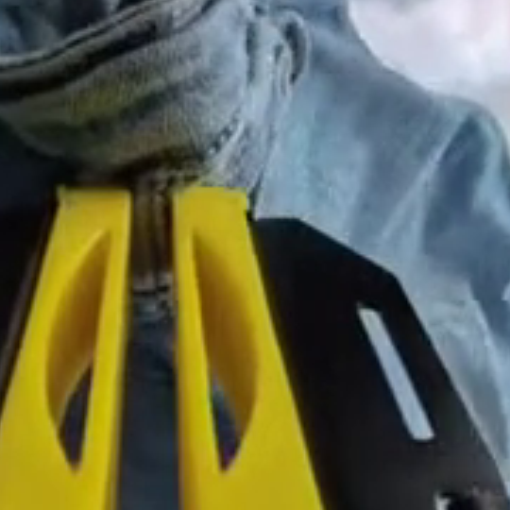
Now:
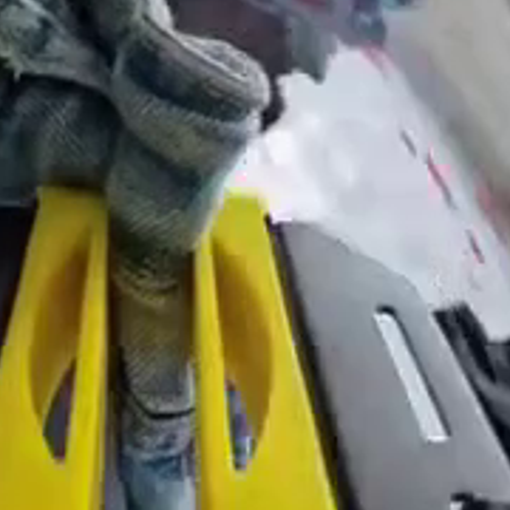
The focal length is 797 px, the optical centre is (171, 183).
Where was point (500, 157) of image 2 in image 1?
out of view
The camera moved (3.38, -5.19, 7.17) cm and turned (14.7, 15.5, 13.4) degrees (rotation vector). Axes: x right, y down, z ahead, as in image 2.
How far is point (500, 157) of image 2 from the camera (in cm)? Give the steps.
Match in image 1: out of view, so can't triangulate
Estimated depth ≈ 270.0 cm
